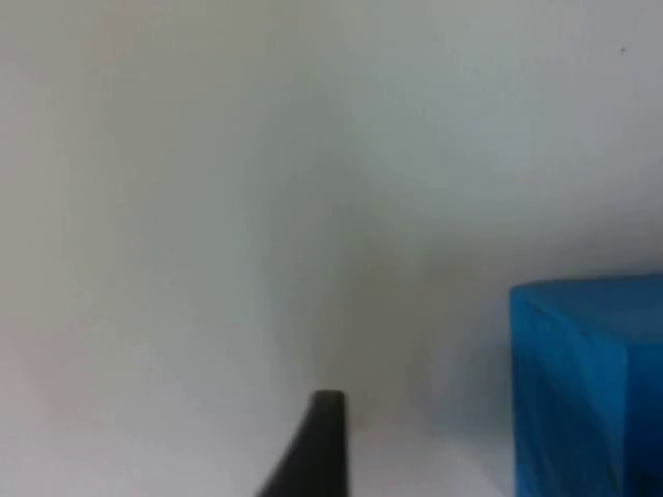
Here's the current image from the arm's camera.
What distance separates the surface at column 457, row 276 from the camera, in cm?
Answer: around 13.7 cm
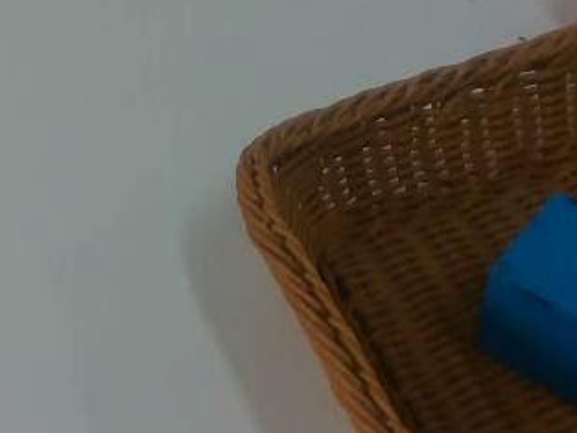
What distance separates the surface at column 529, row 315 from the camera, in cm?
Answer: around 42.7 cm
